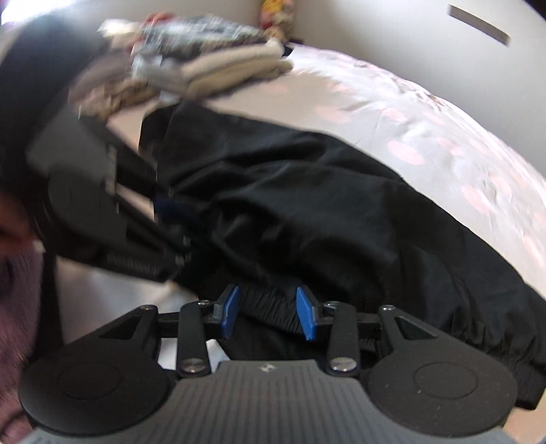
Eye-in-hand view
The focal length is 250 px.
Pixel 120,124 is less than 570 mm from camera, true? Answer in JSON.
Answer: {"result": true}
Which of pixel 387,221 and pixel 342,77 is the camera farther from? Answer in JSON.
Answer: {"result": "pixel 342,77"}
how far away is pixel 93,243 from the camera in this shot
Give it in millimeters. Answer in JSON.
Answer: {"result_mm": 101}
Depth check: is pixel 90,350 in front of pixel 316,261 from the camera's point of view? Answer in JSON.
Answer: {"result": true}
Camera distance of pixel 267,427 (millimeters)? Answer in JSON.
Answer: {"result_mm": 40}
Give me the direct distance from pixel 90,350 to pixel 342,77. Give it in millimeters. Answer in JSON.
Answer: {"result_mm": 826}
